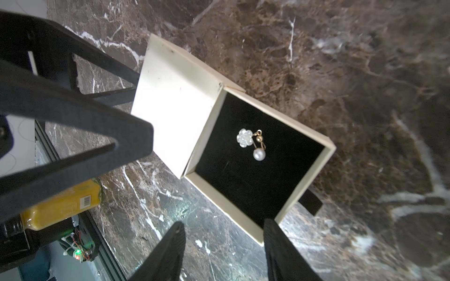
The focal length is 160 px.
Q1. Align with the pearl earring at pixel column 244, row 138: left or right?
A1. right

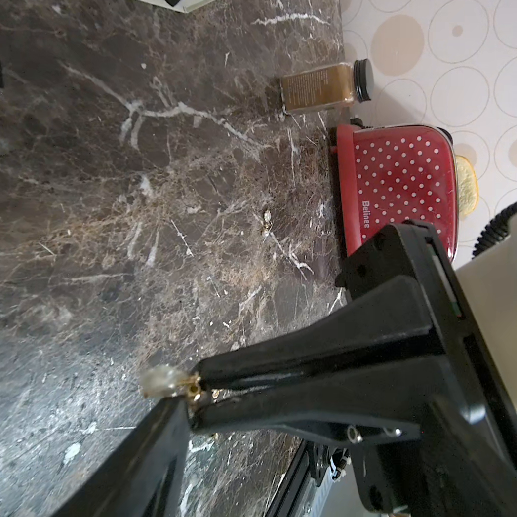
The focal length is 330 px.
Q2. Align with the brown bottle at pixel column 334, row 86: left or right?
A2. right

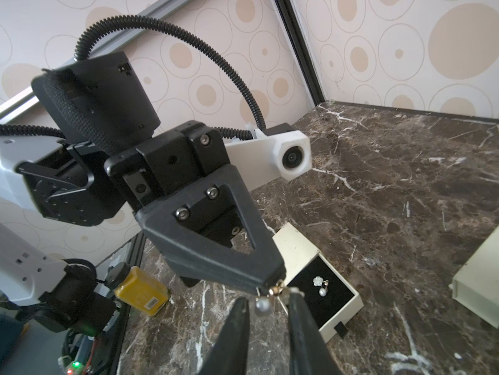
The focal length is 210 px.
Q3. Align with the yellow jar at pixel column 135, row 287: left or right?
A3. left

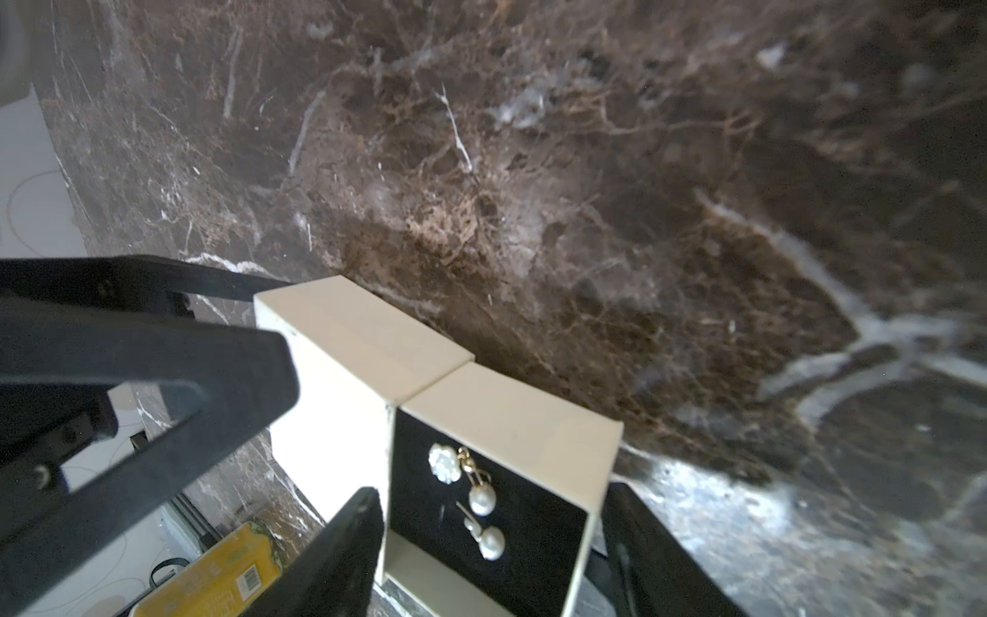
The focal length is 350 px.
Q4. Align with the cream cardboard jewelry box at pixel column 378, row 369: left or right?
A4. left

